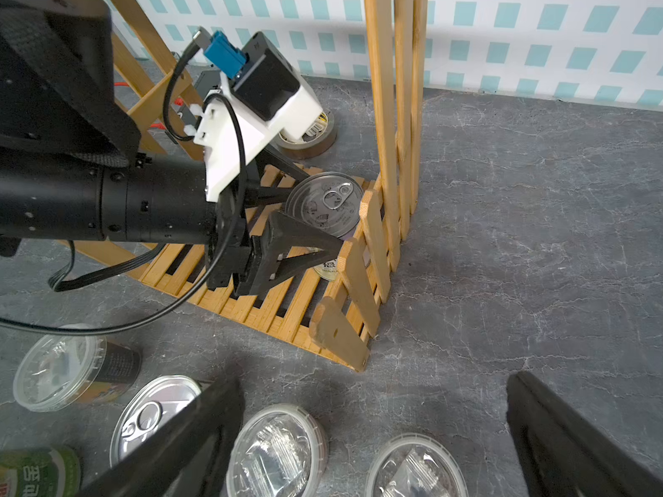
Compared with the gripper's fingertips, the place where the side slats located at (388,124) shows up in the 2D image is higher.
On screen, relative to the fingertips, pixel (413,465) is lower.
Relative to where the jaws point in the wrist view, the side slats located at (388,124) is 0.07 m up.
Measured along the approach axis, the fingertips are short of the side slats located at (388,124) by 0.12 m.
